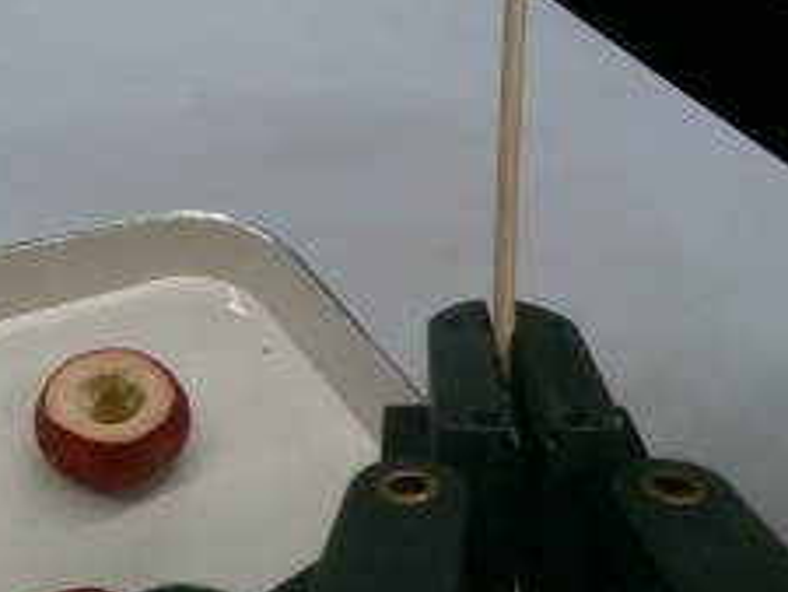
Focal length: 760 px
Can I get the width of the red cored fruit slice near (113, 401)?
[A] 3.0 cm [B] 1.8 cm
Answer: A
